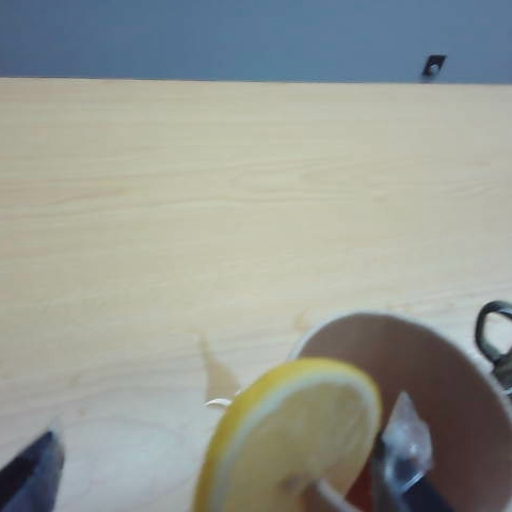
Figure out whether the paper cup at (x=465, y=417) lies left or right of the hand.
Answer: right
How far apart are the fingertips and the lemon slice at (x=289, y=437) (cm)? Spell it out.
Answer: three centimetres
How far should I advance the hand so its fingertips are level with the paper cup at (x=465, y=417) (cm)? Spell it out.
Answer: five centimetres
